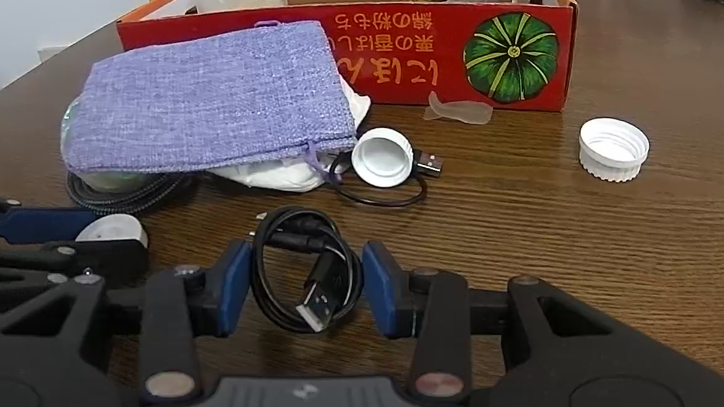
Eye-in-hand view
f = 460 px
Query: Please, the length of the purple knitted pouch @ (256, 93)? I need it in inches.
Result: About 5.6 inches
